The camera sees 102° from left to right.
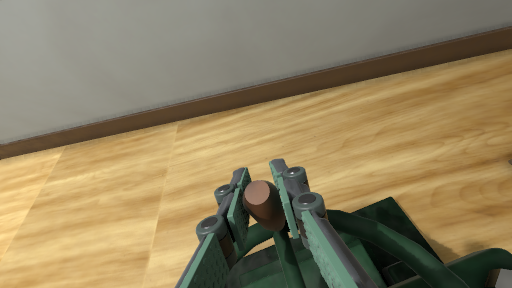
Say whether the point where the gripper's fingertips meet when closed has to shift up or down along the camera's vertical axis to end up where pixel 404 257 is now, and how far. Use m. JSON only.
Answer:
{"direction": "down", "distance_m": 0.050}

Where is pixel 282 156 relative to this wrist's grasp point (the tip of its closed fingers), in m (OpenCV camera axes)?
(0.075, 0.004, 0.465)

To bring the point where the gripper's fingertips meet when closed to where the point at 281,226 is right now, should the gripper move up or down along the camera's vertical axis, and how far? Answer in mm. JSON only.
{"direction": "down", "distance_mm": 32}

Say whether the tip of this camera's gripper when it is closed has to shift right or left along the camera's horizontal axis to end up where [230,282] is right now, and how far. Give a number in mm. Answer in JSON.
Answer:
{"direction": "left", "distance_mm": 59}

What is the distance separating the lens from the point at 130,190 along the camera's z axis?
697 millimetres

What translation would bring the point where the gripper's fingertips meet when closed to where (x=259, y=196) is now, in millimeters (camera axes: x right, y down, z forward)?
(-3, -1, -39)

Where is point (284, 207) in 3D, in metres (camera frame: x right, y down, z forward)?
(0.015, 0.034, 0.113)

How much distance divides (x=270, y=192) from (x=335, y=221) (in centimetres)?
8.3

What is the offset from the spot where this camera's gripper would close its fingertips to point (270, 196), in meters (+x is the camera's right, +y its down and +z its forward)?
(0.003, -0.001, -0.039)

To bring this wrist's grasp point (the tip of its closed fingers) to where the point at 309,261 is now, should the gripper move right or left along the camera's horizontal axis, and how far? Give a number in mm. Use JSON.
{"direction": "right", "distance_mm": 93}

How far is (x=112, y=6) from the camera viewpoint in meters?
0.508

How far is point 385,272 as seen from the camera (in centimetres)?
36.7

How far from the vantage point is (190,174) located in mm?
676

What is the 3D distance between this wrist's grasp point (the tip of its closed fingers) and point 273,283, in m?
0.309

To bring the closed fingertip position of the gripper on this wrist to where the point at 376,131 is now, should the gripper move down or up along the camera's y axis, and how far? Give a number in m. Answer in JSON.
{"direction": "up", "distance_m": 0.069}

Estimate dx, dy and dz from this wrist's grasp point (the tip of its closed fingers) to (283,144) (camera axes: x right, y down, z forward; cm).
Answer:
(8.1, -3.2, 48.8)

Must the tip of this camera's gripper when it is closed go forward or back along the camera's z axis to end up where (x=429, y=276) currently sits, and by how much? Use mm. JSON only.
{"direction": "back", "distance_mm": 22}

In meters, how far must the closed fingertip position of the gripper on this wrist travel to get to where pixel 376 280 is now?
0.331

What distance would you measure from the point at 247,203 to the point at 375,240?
0.368ft
